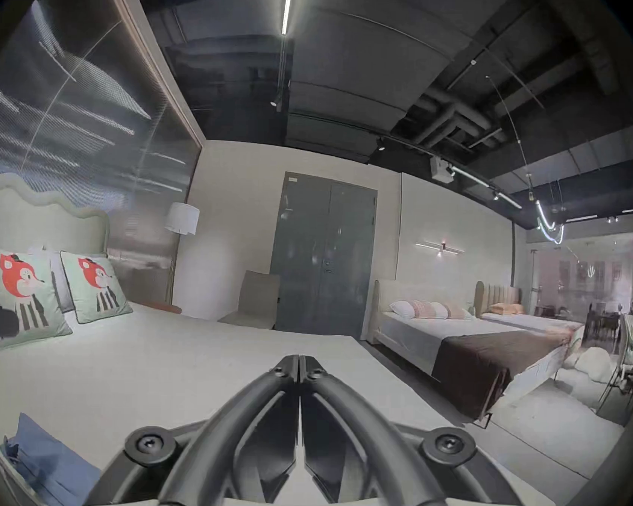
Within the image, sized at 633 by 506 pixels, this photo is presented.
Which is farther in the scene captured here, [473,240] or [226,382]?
[473,240]

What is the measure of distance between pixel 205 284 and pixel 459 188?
488.5 centimetres

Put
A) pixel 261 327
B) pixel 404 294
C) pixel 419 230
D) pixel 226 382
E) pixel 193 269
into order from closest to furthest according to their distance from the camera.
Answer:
pixel 226 382
pixel 261 327
pixel 193 269
pixel 404 294
pixel 419 230

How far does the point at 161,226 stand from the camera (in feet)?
6.939

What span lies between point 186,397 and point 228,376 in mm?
200

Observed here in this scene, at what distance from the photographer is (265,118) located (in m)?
2.993

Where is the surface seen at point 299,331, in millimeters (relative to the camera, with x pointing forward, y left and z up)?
(2863, 227, -1094)

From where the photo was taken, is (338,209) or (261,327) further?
(338,209)

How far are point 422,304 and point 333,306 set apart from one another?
4.162ft

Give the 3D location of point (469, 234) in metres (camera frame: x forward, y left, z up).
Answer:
(3.567, -3.035, 0.400)

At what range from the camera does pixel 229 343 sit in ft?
3.011

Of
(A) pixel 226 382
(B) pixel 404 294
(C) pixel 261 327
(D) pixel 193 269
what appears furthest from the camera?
(B) pixel 404 294

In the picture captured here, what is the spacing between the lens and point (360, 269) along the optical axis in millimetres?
3099

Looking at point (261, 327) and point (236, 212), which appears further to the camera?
point (236, 212)

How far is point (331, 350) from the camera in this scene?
105.4 cm

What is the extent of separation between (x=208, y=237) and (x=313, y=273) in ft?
5.049

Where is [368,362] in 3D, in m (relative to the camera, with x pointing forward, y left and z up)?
(0.935, -0.257, -0.530)

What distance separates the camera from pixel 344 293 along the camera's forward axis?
3028 millimetres

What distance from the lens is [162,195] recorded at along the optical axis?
6.707 ft

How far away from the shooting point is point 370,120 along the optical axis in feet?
7.351

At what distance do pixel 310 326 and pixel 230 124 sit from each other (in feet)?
11.132

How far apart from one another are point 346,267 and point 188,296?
227.1 centimetres

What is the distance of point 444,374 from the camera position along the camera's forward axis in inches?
53.72
